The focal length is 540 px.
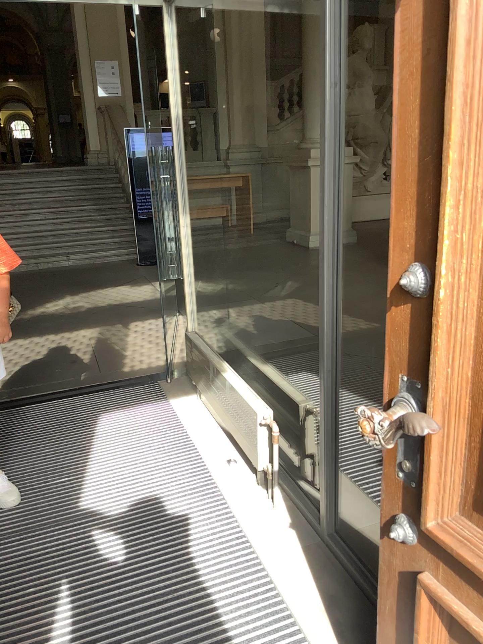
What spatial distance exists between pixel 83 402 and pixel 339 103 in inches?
97.9

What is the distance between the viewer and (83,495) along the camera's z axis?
241 cm

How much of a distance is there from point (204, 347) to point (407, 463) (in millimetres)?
2016

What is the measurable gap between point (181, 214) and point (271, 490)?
182cm

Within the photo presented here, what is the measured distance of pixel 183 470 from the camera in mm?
2578

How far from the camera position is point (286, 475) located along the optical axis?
2422 mm

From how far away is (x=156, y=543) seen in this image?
2.10 meters

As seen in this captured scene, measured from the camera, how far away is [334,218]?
5.70 ft

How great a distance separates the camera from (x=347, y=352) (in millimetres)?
3939

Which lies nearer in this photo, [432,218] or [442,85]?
[442,85]

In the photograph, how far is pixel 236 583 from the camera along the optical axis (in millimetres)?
1881

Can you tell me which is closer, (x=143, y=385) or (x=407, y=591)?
(x=407, y=591)

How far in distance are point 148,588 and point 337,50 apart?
73.0 inches

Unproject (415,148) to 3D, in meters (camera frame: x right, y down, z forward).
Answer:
(0.29, -0.28, 0.89)

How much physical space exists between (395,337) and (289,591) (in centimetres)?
121

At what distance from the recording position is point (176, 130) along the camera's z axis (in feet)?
10.5

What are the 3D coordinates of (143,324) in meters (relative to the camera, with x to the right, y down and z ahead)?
(-0.87, 0.09, 4.79)

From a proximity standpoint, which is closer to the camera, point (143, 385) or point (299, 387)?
point (299, 387)

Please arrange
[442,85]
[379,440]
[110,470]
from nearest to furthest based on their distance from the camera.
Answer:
1. [442,85]
2. [379,440]
3. [110,470]

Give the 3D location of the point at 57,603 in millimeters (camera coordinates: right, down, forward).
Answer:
(-627, 992, 1838)

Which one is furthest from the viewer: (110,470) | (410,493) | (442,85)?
(110,470)

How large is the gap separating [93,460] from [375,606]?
5.21 ft

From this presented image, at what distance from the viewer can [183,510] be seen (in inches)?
90.0
